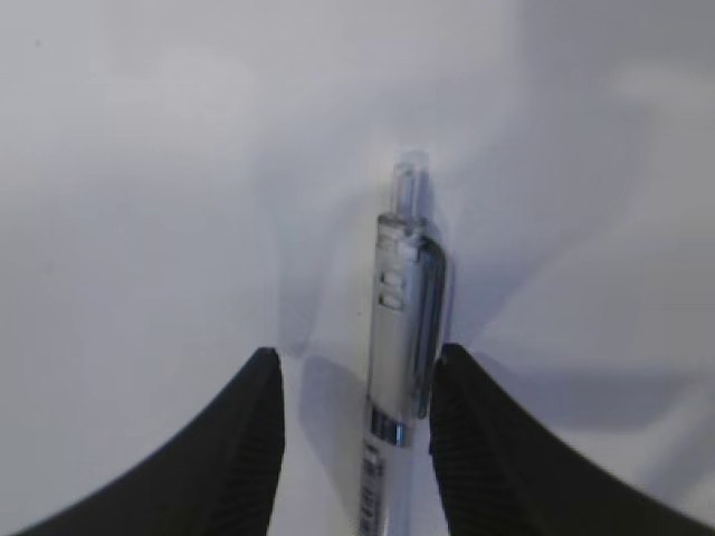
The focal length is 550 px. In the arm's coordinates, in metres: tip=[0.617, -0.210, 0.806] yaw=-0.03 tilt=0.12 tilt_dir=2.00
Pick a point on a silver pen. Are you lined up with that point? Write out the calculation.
Silver pen: at (400, 370)
Going straight down, the gripper lands at: (356, 339)
Offset right in the image: about 0.010 m
Offset up in the image: about -0.002 m
Image right, in the arm's axes = (cos(yaw), sin(yaw)) = (cos(-0.03), sin(-0.03)) = (1.000, -0.030)
Image up, in the arm's axes = (-sin(yaw), cos(yaw)) = (0.030, 1.000)
Move = offset right * image right + offset up * image up = 0.010 * (1.000, -0.030) + (-0.002) * (0.030, 1.000) = (0.010, -0.002) m
Goal = tip + move = (0.617, -0.210) + (0.010, -0.002) = (0.627, -0.212) m
Distance to move = sqrt(0.010^2 + (-0.002)^2) = 0.010 m
Lined up (within 0.02 m)? 0.010 < 0.02, so yes
